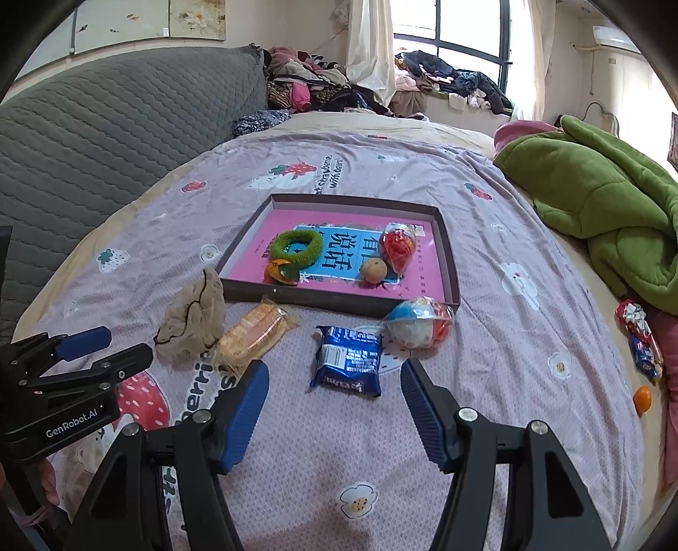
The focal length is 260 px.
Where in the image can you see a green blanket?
(610, 212)

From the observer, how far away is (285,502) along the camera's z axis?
14.9cm

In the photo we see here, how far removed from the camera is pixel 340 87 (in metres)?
1.495

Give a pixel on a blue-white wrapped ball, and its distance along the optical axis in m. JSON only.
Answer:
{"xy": [420, 324], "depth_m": 0.226}

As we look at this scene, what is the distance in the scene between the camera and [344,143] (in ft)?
2.481

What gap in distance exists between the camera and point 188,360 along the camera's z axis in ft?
0.811

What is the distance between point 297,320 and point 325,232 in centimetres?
17.2

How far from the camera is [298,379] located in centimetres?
23.0

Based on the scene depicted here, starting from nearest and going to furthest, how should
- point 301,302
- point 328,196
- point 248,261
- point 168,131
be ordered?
point 301,302
point 248,261
point 328,196
point 168,131

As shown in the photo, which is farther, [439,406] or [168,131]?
[168,131]

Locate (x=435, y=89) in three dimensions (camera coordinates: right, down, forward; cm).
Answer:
(99.2, -208.0, 185.7)

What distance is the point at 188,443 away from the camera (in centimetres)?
6.0

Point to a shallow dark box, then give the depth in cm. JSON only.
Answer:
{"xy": [339, 303], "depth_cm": 28.5}

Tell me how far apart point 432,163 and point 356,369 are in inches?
24.96

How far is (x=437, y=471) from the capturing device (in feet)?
0.544

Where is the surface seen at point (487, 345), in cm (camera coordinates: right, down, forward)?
(16.8, 5.4, 25.0)

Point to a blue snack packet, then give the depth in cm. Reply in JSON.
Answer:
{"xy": [348, 360], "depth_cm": 22.0}

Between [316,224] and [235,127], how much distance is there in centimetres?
108.3

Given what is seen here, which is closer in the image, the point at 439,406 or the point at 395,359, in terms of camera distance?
the point at 439,406

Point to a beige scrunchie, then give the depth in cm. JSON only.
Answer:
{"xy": [195, 316], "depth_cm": 23.3}

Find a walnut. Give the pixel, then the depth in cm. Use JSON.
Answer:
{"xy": [373, 269], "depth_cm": 30.6}

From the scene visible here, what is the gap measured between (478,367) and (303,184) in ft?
1.582

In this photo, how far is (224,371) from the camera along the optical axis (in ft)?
0.787
